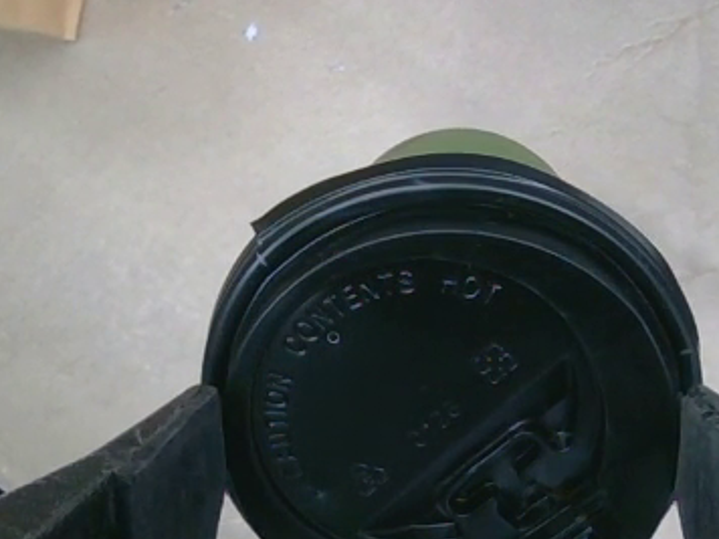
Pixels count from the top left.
For this image, determine the depth of point (x=47, y=352). [cm] Number only. -> 39.4
Compute the norm of the vector from point (x=655, y=217) to point (x=47, y=352). [cm] Number only. -> 26.1
Can you measure point (x=687, y=259) to point (x=3, y=124)? [cm] Number only. -> 28.5
Depth to point (x=318, y=400), please. [cm] Number only. -> 14.6
